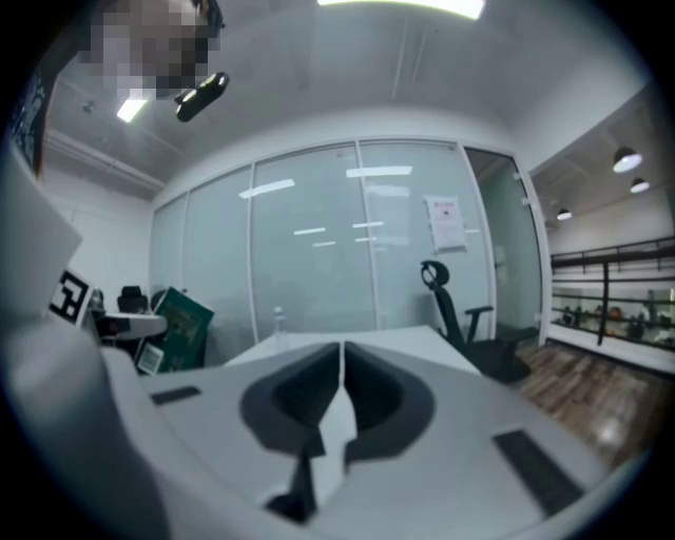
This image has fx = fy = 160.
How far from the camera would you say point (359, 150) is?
4.2 ft
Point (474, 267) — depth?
3.7 ft
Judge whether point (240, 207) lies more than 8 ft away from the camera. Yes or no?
no
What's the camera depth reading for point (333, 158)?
4.3 ft
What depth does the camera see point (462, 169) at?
3.9 ft
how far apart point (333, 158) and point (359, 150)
0.8 ft
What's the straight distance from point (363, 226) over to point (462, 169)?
3.9 ft
